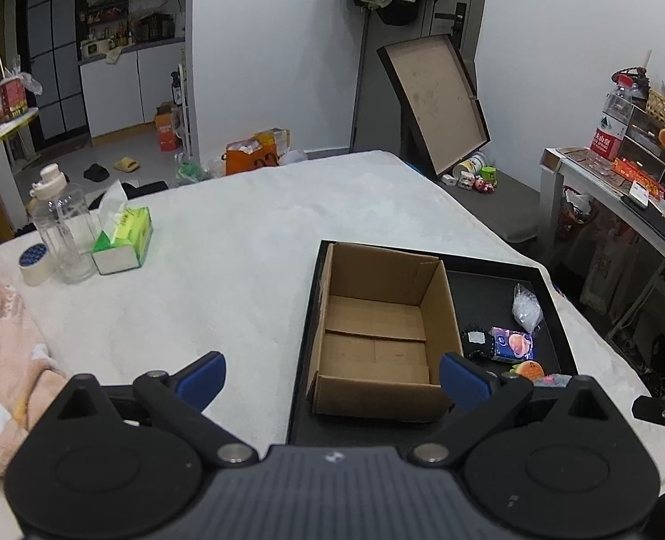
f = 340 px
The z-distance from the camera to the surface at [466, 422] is 6.7cm.
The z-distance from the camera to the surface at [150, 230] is 61.0cm.
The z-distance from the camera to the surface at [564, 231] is 72.6cm.
